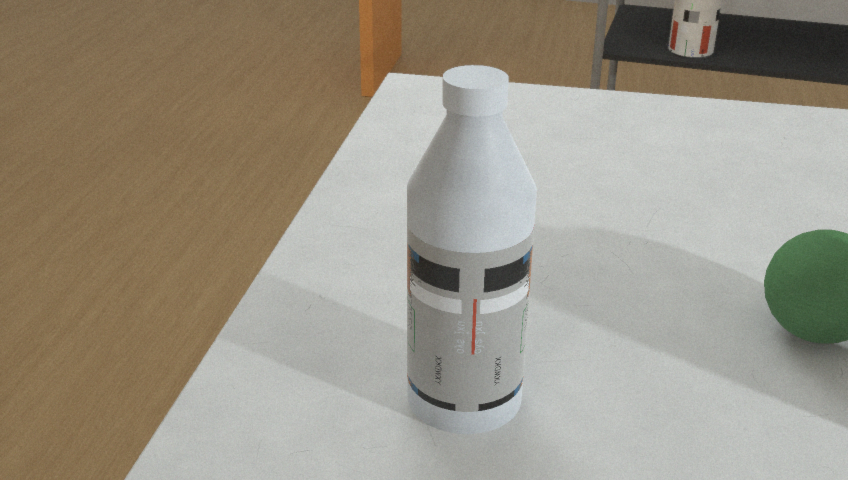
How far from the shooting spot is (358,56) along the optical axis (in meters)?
3.269

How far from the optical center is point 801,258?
561 millimetres

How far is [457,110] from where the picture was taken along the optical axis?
446mm

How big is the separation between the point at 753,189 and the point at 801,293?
0.219 meters

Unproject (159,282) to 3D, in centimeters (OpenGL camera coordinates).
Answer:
(-55.4, -8.9, -207.8)

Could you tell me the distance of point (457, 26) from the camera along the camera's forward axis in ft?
11.627

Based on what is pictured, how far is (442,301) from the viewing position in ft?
1.572

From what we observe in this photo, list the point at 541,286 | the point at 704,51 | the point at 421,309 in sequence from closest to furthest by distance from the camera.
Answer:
1. the point at 421,309
2. the point at 541,286
3. the point at 704,51

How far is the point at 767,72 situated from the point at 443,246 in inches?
50.62

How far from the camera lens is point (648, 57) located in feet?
5.399

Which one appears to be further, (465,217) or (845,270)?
(845,270)

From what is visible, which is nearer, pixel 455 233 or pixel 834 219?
pixel 455 233

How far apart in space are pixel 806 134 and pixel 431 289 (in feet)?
1.656

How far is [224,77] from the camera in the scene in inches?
121.90

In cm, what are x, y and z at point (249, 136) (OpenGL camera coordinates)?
(-47.8, 28.3, -271.6)

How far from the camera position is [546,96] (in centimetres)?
91.9

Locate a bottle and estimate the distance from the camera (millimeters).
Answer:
(469, 261), 464 millimeters
